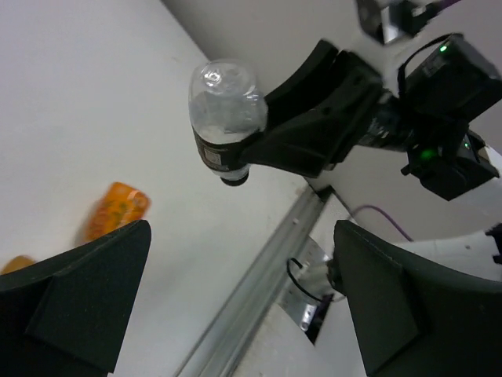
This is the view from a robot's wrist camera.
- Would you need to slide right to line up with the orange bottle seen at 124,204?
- no
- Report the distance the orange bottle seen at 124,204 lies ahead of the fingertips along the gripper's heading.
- 16.9 centimetres
